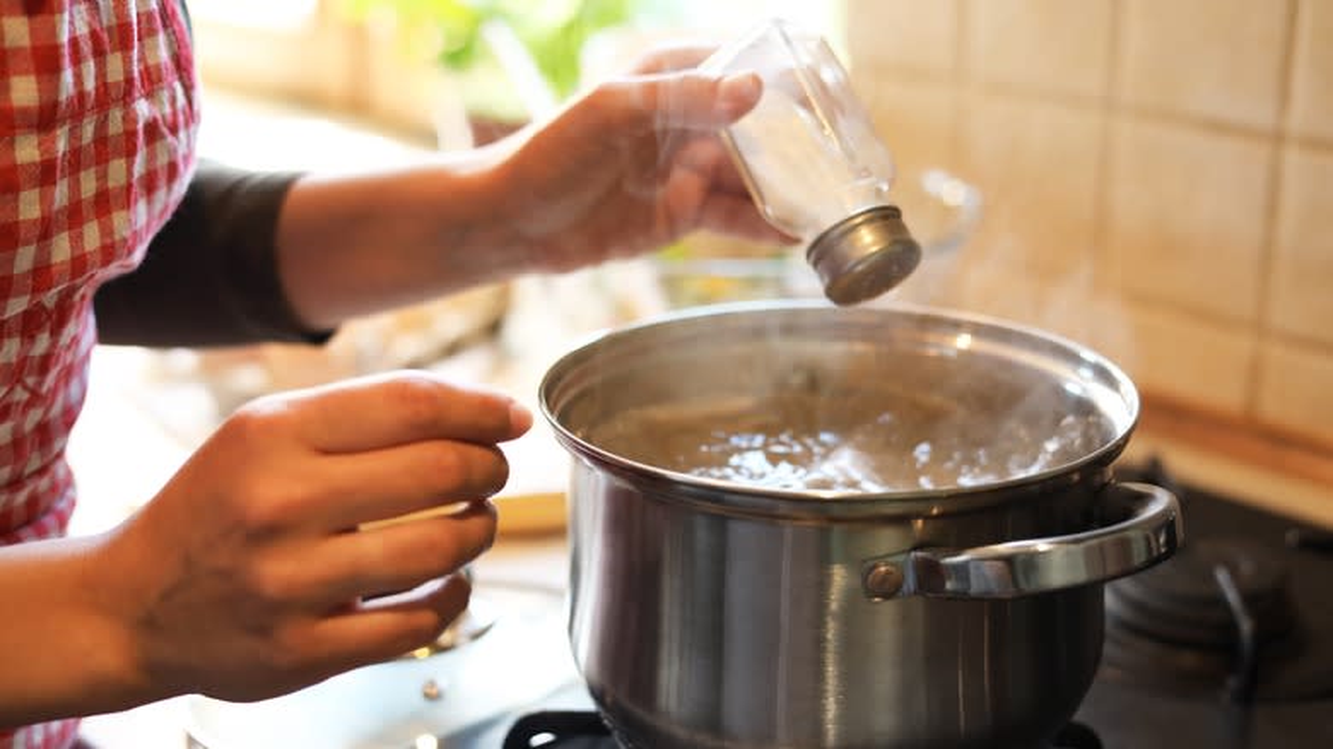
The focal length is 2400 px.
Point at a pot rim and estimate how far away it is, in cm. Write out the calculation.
Position in the image: (841, 500)
Edge pixels: (549, 423), (1133, 428)
Span in the image = √((1133 - 549)² + (428 - 423)²) = 584 px
True span ≈ 18.6 cm
Distance = focal length · true span / span in the image = 2400 · 18.6 / 584 = 76.4 cm
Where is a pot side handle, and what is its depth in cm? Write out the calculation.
Position in the image: (1039, 554)
Edge pixels: (865, 592), (1183, 527)
Span in the image = √((1183 - 865)² + (592 - 527)²) = 325 px
True span ≈ 10.3 cm
Distance = focal length · true span / span in the image = 2400 · 10.3 / 325 = 76.1 cm
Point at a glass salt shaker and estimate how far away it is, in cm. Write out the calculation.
Position in the image: (817, 163)
Edge pixels: (756, 29), (879, 293)
Span in the image = √((879 - 756)² + (293 - 29)²) = 291 px
True span ≈ 11.1 cm
Distance = focal length · true span / span in the image = 2400 · 11.1 / 291 = 91.5 cm
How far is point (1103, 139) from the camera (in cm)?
123.7
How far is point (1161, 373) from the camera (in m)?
1.257
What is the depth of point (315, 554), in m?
0.746
